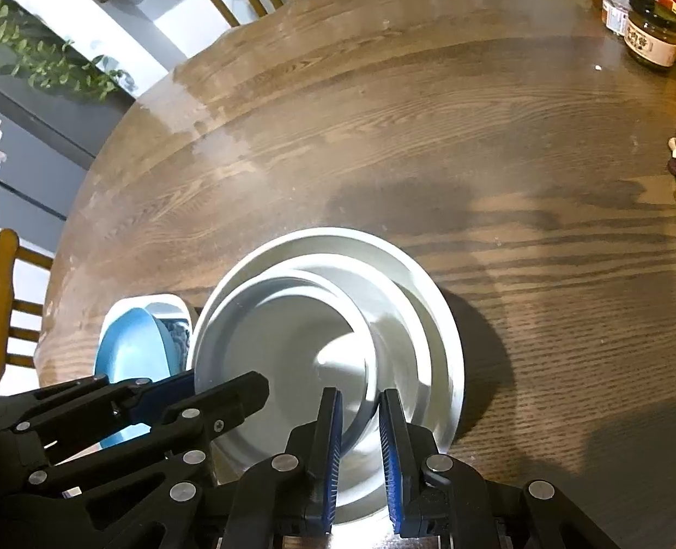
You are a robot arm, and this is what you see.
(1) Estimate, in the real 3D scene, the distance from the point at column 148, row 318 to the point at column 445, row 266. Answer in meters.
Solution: Approximately 0.219 m
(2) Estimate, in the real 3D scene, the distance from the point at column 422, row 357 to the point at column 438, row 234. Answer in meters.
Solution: Approximately 0.099 m
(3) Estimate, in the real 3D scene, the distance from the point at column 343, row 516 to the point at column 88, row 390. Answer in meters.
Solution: Approximately 0.126 m
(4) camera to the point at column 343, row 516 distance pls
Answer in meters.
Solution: Approximately 0.108 m
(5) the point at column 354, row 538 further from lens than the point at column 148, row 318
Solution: No
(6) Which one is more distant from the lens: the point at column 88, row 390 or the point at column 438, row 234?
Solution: The point at column 438, row 234
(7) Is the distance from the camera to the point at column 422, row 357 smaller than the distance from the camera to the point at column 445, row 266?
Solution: Yes
